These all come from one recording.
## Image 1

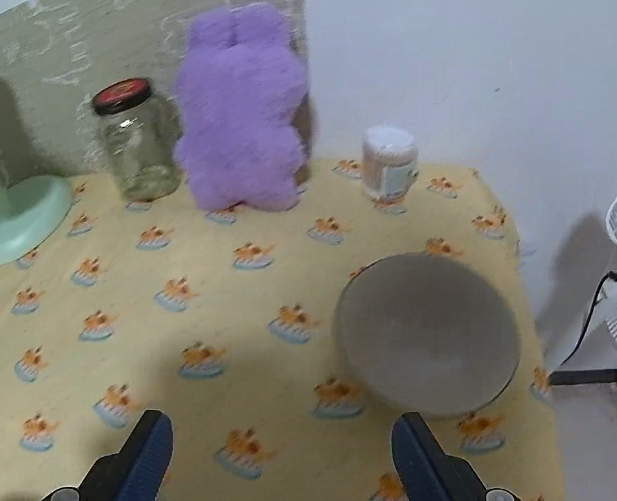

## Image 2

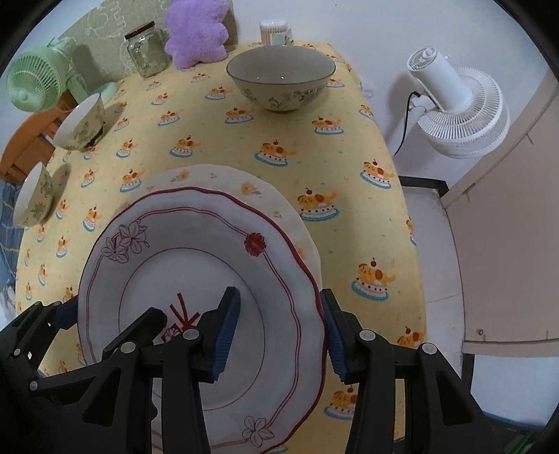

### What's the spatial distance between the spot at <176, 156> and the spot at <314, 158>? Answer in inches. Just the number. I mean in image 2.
6.5

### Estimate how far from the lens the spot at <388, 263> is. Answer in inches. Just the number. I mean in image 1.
11.3

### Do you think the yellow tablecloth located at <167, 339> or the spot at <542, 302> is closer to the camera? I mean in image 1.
yellow tablecloth located at <167, 339>

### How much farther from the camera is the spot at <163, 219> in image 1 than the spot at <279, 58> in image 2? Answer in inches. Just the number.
8.6

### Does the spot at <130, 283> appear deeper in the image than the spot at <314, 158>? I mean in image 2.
No

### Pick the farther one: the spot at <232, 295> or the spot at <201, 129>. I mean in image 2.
spot at <201, 129>

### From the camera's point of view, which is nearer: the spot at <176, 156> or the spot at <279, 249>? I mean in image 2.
spot at <279, 249>

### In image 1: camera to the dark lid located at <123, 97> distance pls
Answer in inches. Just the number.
14.5

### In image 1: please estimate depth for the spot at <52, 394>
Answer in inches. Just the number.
11.2

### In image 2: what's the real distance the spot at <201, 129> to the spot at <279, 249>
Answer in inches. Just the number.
8.9

